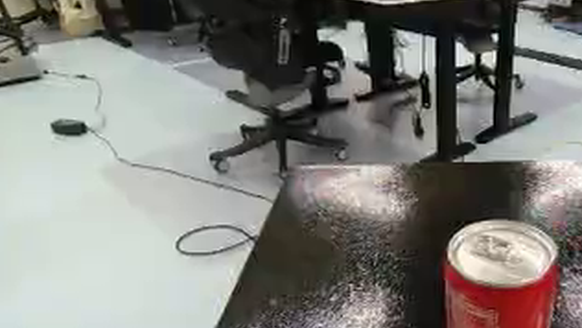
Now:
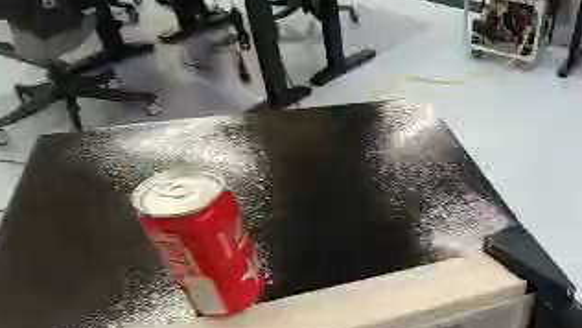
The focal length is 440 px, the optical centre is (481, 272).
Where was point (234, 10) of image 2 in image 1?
[423, 74]
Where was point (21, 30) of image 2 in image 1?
[255, 81]
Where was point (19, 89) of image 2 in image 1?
[243, 129]
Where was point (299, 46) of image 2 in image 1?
[467, 108]
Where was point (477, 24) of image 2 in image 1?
out of view
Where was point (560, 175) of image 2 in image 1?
out of view
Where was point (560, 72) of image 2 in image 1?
out of view
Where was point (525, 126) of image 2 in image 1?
out of view
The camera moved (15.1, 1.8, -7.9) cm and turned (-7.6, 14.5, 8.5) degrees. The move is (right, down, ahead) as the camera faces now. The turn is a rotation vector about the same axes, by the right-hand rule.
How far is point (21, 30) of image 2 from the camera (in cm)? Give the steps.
Match in image 1: (255, 81)
Lens distortion: too large to triangulate
Depth ≈ 153.4 cm
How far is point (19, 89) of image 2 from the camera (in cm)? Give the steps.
Match in image 1: (243, 129)
Lens distortion: too large to triangulate
Depth ≈ 190.4 cm
